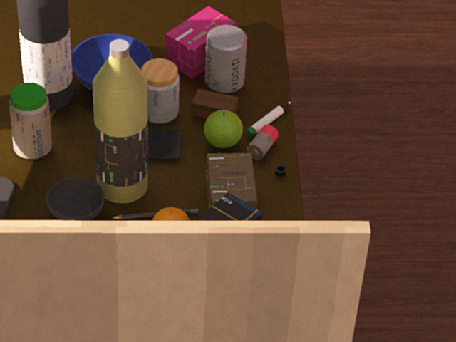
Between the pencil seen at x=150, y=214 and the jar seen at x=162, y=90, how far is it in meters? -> 0.24 m
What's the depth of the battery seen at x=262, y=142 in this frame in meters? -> 2.31 m
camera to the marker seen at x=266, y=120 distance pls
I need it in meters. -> 2.38 m
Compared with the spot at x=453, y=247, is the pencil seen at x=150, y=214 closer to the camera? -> Yes
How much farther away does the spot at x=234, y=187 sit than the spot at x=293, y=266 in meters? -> 0.54 m
